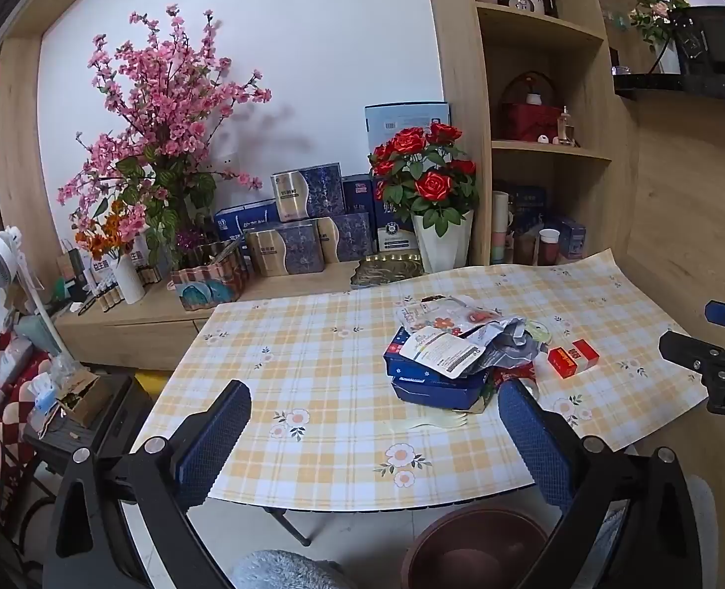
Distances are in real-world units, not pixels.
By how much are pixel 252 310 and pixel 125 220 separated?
44.6 cm

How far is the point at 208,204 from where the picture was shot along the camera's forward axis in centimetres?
104.9

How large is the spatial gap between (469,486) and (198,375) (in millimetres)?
536

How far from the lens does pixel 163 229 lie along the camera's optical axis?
95.7 cm

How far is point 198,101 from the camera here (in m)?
0.67

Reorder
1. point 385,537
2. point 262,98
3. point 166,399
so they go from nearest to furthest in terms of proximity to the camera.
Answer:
point 166,399 → point 385,537 → point 262,98

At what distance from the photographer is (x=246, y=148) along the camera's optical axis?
97.7cm

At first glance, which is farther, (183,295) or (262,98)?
(183,295)

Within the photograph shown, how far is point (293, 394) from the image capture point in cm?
49.9

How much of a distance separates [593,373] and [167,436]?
2.515 ft

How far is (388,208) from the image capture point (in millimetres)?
977

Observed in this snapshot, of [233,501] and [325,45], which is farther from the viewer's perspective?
[325,45]

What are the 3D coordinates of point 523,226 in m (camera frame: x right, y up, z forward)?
(0.586, 0.248, 0.985)

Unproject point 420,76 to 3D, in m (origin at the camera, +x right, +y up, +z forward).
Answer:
(0.189, 0.739, 0.832)

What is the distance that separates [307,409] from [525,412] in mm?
431

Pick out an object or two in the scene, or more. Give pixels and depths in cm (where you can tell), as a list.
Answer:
- small red box (572, 357): 43.9 cm
- blue carton (431, 385): 40.1 cm
- yellow checked cloth (323, 360): 56.7 cm
- fan (1, 256)
- brown bin (473, 556)

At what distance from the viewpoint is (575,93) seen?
64.1cm

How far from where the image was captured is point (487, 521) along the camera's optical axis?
1.344 ft
